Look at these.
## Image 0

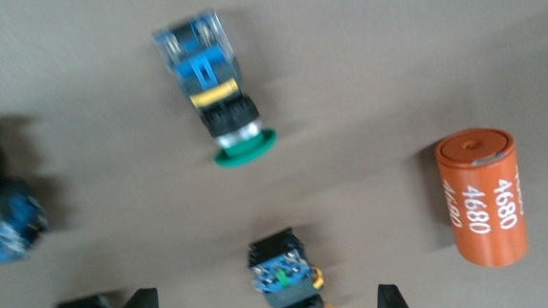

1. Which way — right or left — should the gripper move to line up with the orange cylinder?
Right
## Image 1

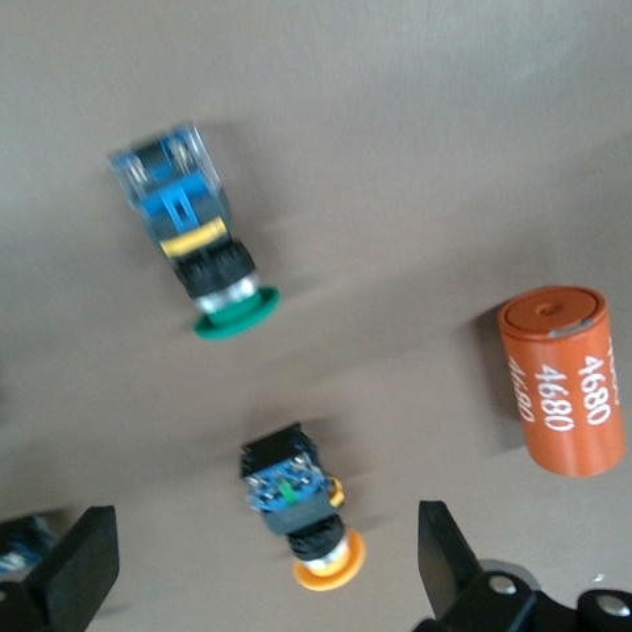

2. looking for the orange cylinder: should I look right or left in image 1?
Right
